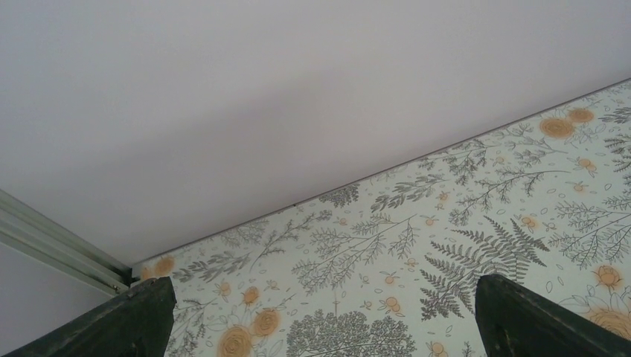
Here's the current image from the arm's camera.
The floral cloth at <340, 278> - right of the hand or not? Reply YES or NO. YES.
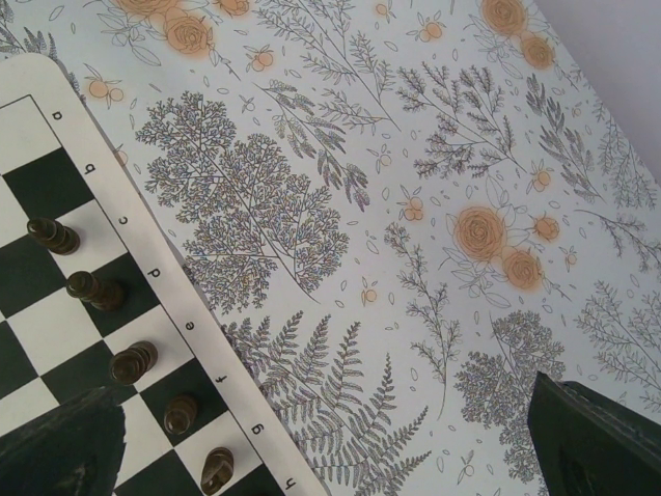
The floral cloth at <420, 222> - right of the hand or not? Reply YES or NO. YES.
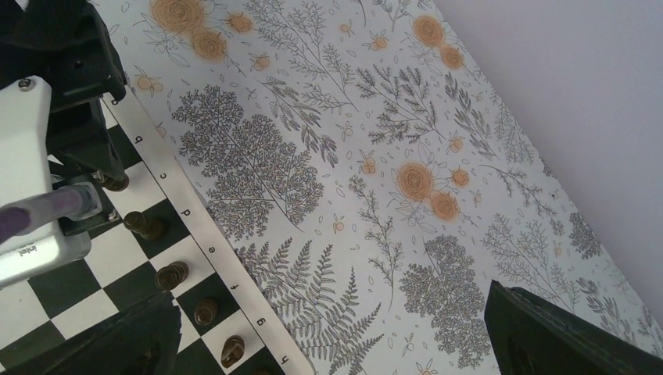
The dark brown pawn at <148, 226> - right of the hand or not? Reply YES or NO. NO.
